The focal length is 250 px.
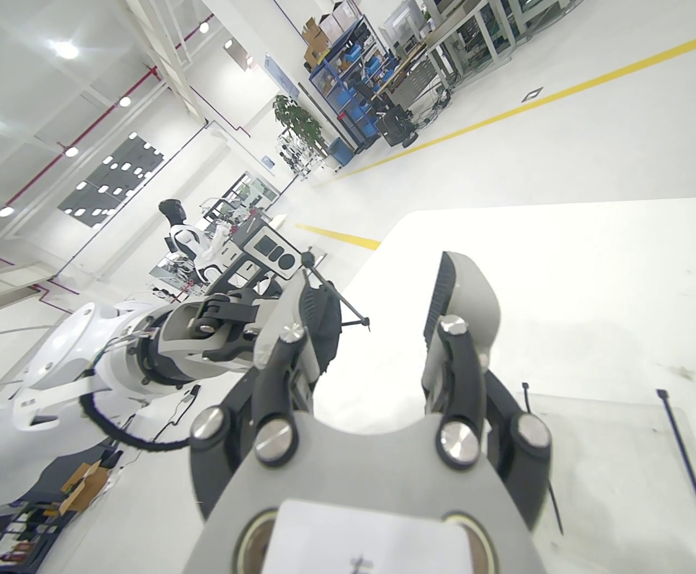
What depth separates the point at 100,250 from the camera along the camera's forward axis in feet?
17.65

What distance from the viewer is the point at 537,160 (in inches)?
52.36

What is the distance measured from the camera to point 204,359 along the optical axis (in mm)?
161

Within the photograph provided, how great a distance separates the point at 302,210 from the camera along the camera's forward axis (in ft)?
16.24

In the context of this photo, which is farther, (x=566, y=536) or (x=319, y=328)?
(x=566, y=536)

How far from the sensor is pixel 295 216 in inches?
196.43

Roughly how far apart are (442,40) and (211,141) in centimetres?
547.4

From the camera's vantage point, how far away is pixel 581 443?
0.18 meters

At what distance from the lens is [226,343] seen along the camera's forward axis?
0.520 ft

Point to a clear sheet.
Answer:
(599, 437)

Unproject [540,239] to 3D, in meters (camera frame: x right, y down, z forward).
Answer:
(0.266, -0.066, 0.307)

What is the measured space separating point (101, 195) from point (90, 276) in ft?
5.49

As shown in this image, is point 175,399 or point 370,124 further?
point 370,124

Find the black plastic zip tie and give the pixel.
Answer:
(333,288)

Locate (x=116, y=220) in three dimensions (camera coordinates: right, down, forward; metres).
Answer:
(-4.734, -1.413, 5.415)

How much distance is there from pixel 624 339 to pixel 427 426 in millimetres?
261

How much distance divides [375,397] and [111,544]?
3.60 m

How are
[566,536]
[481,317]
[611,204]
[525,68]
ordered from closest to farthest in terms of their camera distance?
[481,317] → [566,536] → [611,204] → [525,68]

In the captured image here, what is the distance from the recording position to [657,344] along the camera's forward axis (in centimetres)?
18.0
